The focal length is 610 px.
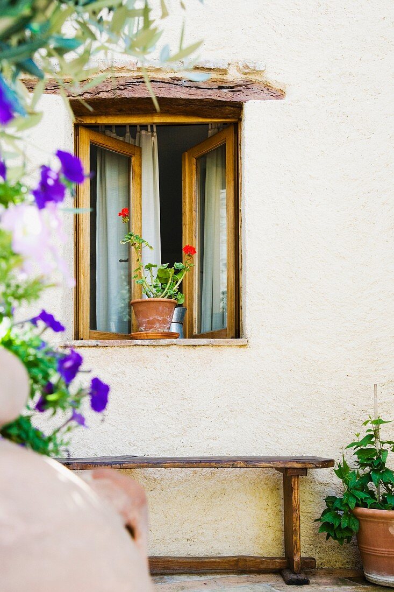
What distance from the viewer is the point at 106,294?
170 inches

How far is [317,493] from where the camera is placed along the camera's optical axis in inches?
145

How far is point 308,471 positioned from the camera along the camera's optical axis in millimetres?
3725

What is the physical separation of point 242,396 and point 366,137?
186cm

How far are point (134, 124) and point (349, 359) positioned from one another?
2.15 meters

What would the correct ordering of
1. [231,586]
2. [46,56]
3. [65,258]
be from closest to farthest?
1. [46,56]
2. [231,586]
3. [65,258]

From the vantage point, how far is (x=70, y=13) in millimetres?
1114

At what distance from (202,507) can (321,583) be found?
79cm

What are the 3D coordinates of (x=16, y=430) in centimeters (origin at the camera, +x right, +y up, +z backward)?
(-33, -24, -111)

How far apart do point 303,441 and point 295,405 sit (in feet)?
0.72

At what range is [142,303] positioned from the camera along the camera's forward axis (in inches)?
159

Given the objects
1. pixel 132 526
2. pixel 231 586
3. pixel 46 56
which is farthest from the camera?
pixel 231 586

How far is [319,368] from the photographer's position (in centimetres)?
378

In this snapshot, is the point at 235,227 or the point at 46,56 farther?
the point at 235,227

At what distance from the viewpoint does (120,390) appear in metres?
3.76

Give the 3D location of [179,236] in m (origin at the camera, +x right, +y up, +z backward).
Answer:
(-0.19, 0.67, -6.87)

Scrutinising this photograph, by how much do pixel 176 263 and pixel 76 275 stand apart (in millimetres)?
680

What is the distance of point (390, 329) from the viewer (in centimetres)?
381

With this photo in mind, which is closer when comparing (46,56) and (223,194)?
(46,56)

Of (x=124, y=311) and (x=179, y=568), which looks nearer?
(x=179, y=568)

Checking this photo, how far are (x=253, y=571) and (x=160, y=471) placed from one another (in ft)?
2.57

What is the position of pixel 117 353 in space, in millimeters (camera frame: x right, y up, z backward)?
(-495, -356, -3783)

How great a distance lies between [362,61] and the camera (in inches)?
157
